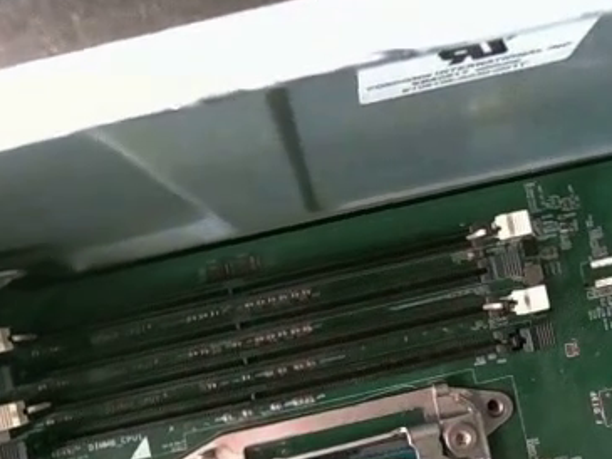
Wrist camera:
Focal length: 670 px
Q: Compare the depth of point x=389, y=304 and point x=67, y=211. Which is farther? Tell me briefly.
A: Farther: point x=389, y=304
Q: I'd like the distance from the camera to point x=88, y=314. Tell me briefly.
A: Around 0.195m.
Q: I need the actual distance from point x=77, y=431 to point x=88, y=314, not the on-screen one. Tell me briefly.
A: Somewhere around 0.034m.
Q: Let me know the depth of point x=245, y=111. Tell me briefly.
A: Depth: 0.085m.
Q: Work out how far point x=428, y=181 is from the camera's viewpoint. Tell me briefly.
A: 0.182m, roughly.
